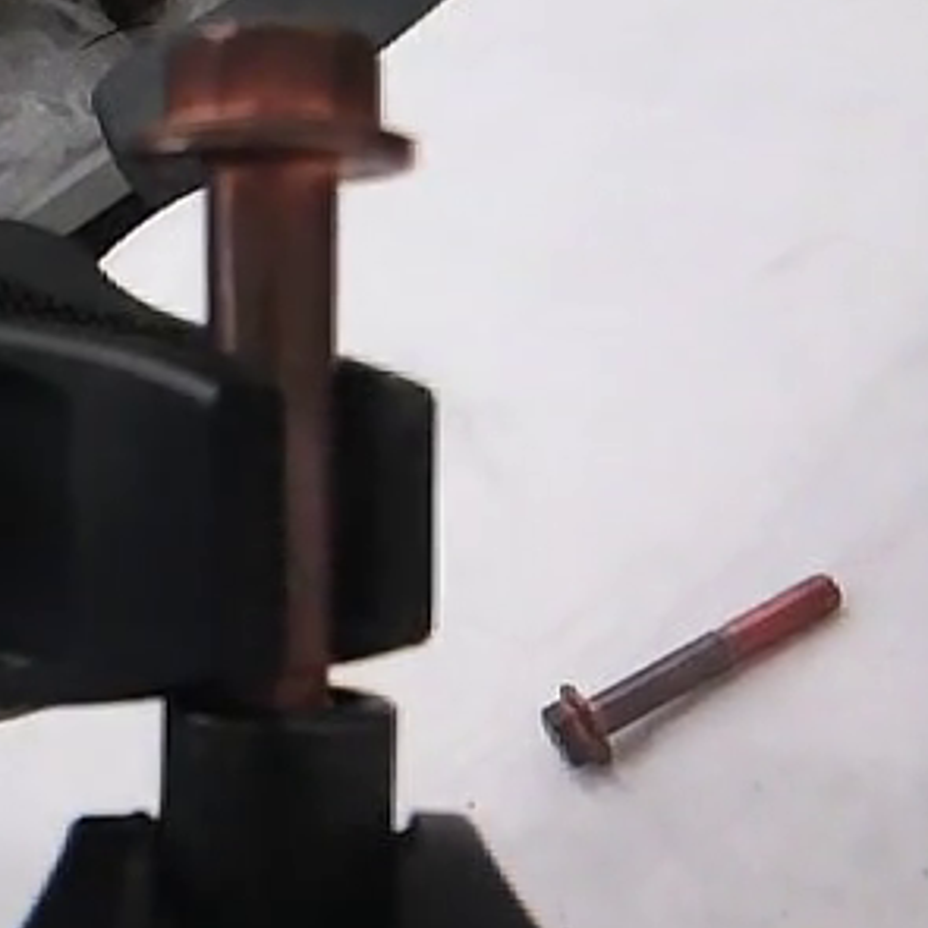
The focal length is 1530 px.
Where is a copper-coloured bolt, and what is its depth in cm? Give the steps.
Pixel: (577, 721)
Edge pixels: (555, 745), (813, 575)
Apparent size = √((813 - 555)² + (745 - 575)²) = 309 px
Real size ≈ 7.3 cm
Depth = focal length · real size / apparent size = 1530 · 7.3 / 309 = 36.1 cm
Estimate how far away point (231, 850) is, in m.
0.106
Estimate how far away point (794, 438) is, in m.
0.414
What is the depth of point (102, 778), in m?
0.440
